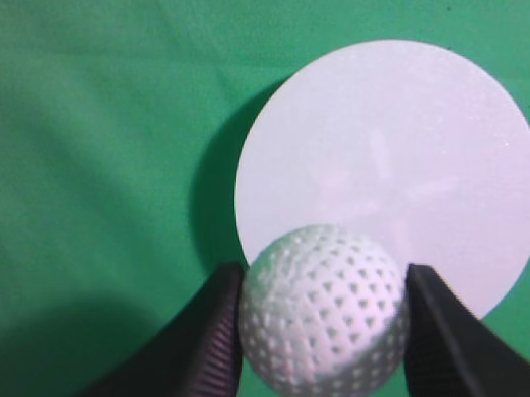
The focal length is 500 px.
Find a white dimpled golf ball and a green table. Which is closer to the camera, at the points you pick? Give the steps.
White dimpled golf ball: pixel (325, 315), depth ≈ 9.5 cm
Green table: pixel (85, 100), depth ≈ 20.7 cm
Compare the depths: 9.5 < 20.7
Answer: white dimpled golf ball
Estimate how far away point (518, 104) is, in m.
0.20
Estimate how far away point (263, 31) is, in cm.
20.2
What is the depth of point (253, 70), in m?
0.20
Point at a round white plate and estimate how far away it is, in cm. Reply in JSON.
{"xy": [401, 149], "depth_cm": 19.3}
